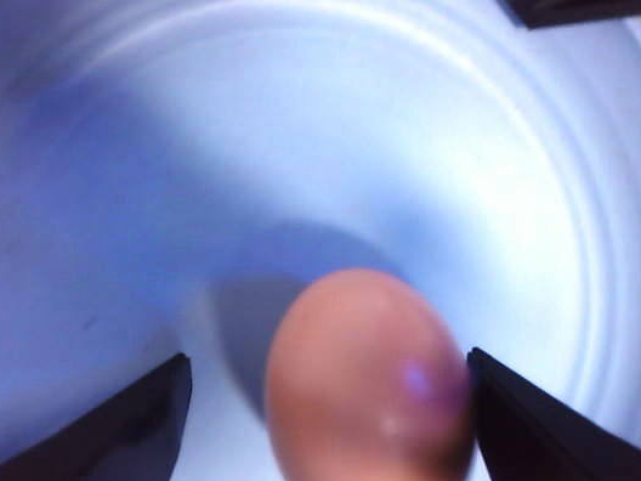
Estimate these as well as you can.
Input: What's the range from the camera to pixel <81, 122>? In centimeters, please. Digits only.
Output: 13.4
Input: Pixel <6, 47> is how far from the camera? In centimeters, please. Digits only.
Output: 12.3
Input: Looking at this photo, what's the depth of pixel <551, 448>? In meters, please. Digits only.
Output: 0.085
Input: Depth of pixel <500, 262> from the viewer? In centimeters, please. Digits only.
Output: 15.5
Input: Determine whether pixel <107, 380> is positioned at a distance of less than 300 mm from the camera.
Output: yep
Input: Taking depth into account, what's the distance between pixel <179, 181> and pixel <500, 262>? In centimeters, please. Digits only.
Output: 9.0
